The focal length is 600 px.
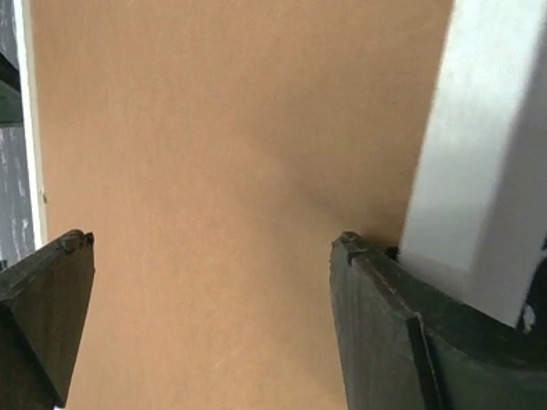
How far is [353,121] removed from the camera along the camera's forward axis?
152 millimetres

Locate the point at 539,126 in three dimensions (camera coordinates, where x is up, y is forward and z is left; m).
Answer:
(0.015, 0.115, -0.050)

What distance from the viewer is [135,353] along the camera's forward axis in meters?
0.332

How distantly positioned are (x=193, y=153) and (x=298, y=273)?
0.065 metres

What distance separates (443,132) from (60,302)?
86mm

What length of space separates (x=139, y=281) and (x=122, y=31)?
0.124m

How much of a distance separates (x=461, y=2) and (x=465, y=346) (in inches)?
2.73

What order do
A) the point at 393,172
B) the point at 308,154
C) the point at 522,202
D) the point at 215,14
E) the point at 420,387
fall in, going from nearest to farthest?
the point at 420,387 < the point at 522,202 < the point at 393,172 < the point at 308,154 < the point at 215,14

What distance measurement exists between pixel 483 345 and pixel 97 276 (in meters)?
0.304

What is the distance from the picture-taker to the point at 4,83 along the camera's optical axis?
0.377 m

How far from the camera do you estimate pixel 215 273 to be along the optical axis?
0.762 ft

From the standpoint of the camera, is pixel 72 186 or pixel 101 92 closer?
pixel 101 92

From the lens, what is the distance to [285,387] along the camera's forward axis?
20.9 centimetres

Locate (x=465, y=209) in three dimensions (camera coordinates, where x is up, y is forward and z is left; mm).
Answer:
(-1, 125, -39)

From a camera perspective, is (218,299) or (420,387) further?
(218,299)

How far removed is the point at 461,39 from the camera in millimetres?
117

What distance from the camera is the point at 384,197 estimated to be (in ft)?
0.490

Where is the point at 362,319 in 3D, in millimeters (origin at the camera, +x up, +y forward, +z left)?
(-22, 117, -17)

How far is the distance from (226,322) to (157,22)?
0.386ft

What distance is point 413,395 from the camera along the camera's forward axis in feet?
0.278

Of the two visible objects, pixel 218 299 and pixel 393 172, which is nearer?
pixel 393 172

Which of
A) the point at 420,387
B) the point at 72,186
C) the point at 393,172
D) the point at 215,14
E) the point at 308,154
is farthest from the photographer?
the point at 72,186

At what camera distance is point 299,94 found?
0.546 ft
